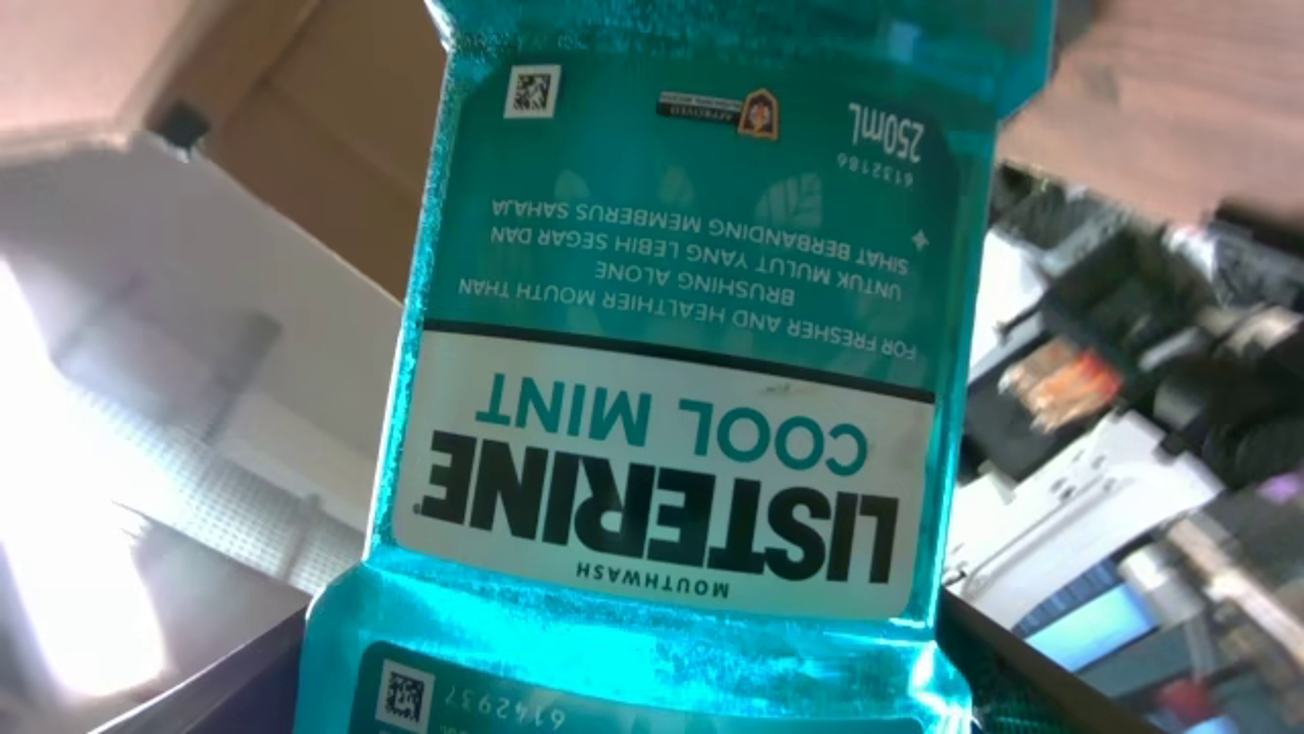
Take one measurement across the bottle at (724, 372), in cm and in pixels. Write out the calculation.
Actual size ≈ 6.9 cm
Edge pixels: (402, 334), (962, 401)
Size in the image = √((962 - 402)² + (401 - 334)²) = 564 px
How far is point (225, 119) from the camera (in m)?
0.81
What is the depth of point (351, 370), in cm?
244.6
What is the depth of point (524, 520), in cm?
7.3
